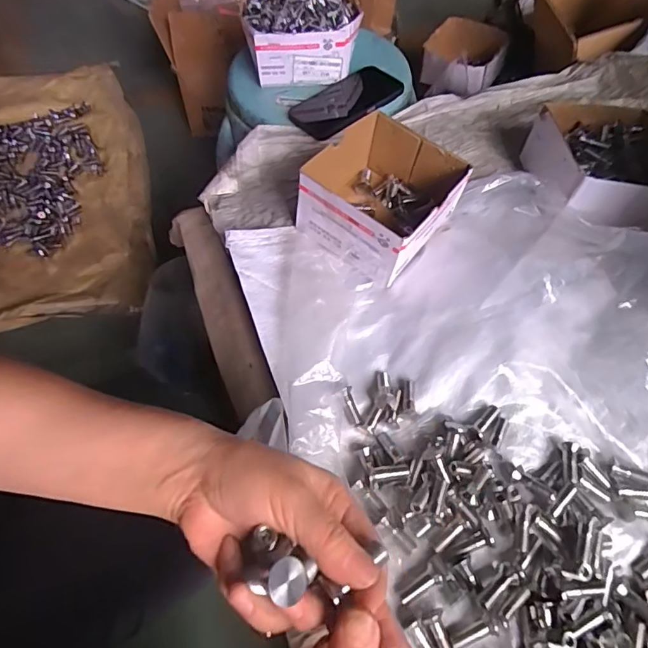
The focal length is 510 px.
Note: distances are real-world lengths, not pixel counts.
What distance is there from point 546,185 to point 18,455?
1.775ft

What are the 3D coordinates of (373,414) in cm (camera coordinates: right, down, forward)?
(4.6, 8.2, 46.9)

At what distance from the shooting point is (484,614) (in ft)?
1.271

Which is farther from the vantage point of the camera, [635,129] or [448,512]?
[635,129]

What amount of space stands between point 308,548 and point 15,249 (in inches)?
37.79

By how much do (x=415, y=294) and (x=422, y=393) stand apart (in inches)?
4.10

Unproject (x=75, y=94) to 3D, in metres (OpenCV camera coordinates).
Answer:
(-0.601, -0.560, 1.219)

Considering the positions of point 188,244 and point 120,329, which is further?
point 120,329

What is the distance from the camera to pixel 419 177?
0.569 meters

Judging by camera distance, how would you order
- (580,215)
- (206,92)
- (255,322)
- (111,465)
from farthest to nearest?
(206,92) > (580,215) > (255,322) > (111,465)

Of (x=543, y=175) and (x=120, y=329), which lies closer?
(x=543, y=175)

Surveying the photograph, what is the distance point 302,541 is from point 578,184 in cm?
47.4

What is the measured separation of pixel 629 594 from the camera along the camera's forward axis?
0.399m

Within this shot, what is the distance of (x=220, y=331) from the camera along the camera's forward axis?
0.546 m

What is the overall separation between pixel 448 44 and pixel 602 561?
38.99 inches

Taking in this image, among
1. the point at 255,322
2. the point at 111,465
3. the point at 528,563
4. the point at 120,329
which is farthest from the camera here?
the point at 120,329

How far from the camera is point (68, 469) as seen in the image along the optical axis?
0.944 ft

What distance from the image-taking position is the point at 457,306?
0.501 metres

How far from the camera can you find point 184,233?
604 mm

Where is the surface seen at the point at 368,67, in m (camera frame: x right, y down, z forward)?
(0.067, -0.382, 0.729)

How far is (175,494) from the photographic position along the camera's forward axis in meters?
0.274

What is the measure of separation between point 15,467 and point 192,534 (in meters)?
0.115

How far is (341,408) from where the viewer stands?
468 mm
